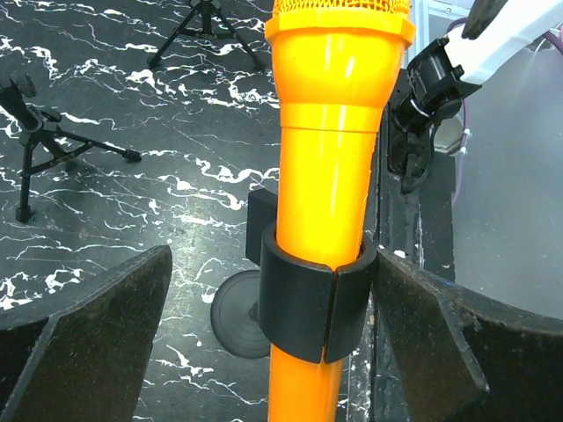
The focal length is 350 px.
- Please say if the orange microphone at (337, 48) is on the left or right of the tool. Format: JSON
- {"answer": "right"}
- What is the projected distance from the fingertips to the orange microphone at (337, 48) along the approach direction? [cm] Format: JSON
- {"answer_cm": 2.0}
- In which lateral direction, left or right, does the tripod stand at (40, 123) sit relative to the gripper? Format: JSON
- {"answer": "left"}
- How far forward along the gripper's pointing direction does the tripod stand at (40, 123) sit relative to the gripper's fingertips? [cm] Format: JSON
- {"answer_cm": 23.5}
